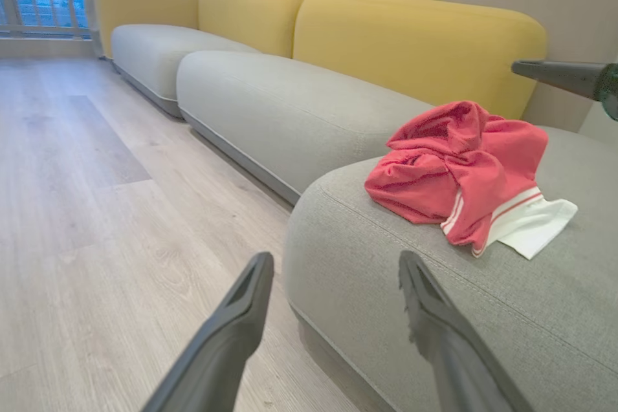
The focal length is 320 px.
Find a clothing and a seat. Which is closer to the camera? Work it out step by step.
Clothing: at (457, 162), depth ≈ 37.9 cm
Seat: at (579, 310), depth ≈ 30.5 cm
Compare the depths: 30.5 < 37.9
Closer: seat
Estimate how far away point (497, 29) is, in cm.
98.6
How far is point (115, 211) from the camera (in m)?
0.90
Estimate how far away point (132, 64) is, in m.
1.78
